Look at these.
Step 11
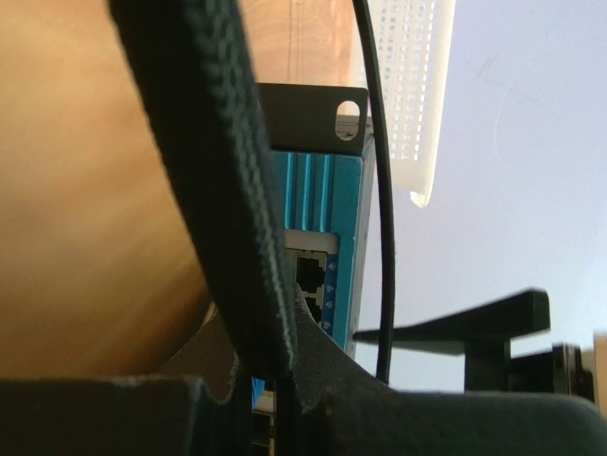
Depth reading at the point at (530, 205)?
About 76.0 centimetres
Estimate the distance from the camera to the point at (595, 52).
About 70.1 centimetres
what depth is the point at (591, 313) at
About 76.6 centimetres
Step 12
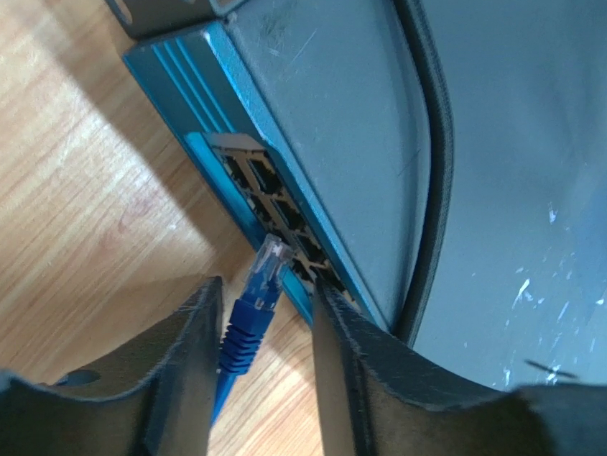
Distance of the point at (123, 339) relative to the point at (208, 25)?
About 9.1 centimetres
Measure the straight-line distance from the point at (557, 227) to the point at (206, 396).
About 18.6 centimetres
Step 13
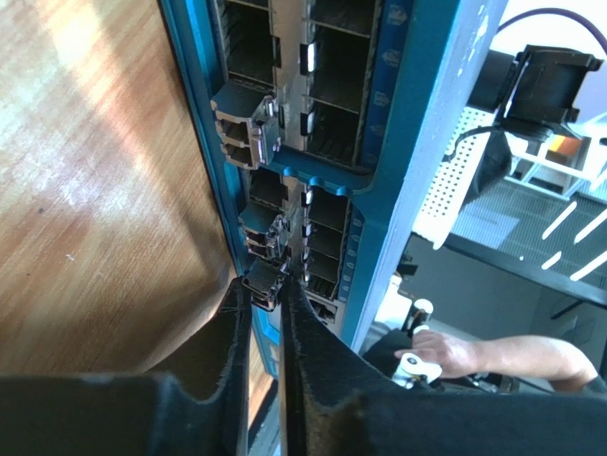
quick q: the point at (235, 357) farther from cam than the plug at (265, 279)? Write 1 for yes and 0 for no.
0
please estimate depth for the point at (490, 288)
About 378.7 centimetres
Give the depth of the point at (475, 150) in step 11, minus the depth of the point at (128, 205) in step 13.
68.2 centimetres
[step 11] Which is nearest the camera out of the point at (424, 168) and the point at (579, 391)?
The point at (579, 391)
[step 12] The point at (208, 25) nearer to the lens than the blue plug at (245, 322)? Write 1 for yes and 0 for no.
1
